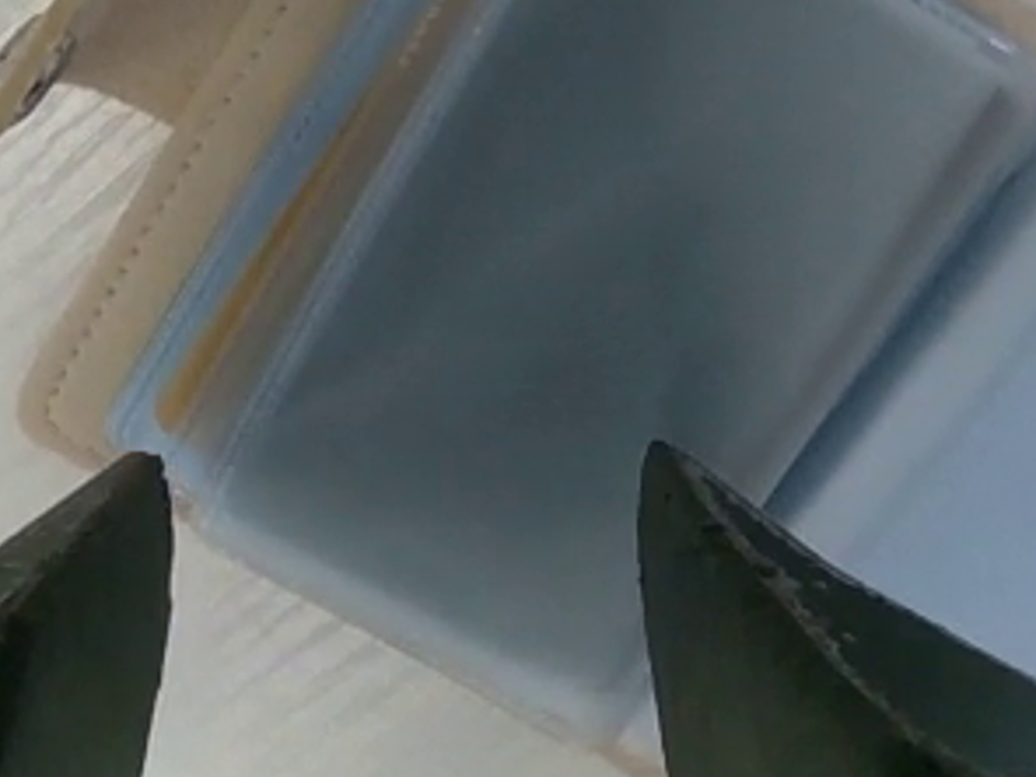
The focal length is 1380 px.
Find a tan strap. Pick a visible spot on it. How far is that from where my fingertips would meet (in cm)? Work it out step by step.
Where the fingertips would meet: pixel (406, 481), depth ≈ 14.9 cm
Tan strap: pixel (134, 29), depth ≈ 15.1 cm
Ahead = object depth - fingertip depth = 15.1 - 14.9 = 0.2 cm
Right of the fingertips ≈ -3.0 cm
Down from the fingertips ≈ -4.9 cm
Distance = √(ahead² + right² + down²) = √(0.2² + (-3.0)² + (-4.9)²) = 5.7 cm
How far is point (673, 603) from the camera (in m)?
0.129
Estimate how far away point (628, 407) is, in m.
0.160
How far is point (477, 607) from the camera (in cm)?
16.8
